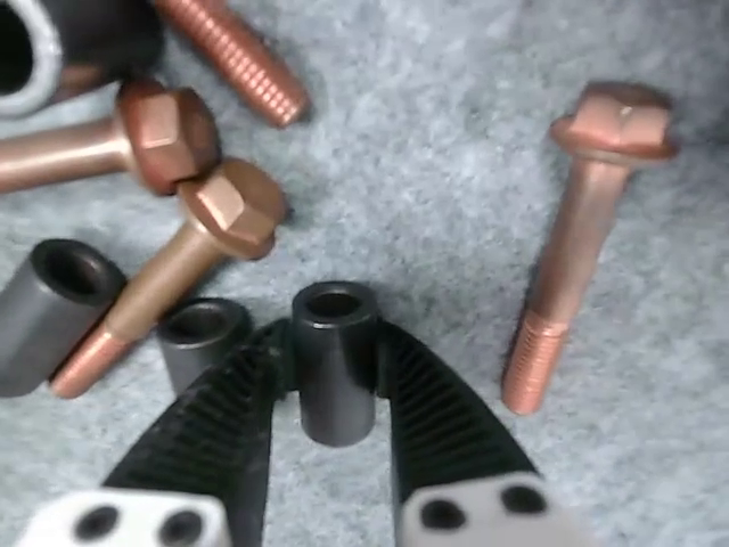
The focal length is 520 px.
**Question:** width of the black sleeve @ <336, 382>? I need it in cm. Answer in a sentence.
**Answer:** Side to side, the width of the black sleeve @ <336, 382> is about 1.8 cm.

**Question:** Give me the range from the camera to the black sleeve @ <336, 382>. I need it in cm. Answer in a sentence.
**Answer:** The black sleeve @ <336, 382> lies at roughly 10.6 cm from the camera.

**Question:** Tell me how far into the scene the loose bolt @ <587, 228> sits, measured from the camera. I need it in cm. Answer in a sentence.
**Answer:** Seen from the camera, the loose bolt @ <587, 228> lies at a depth of 9.6 cm.

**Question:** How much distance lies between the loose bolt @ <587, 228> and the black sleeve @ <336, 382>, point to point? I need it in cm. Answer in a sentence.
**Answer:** The actual distance between the loose bolt @ <587, 228> and the black sleeve @ <336, 382> is close to 5.7 cm.

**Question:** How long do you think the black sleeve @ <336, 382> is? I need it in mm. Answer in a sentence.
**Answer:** Along its longest axis, the black sleeve @ <336, 382> measures 37 mm.

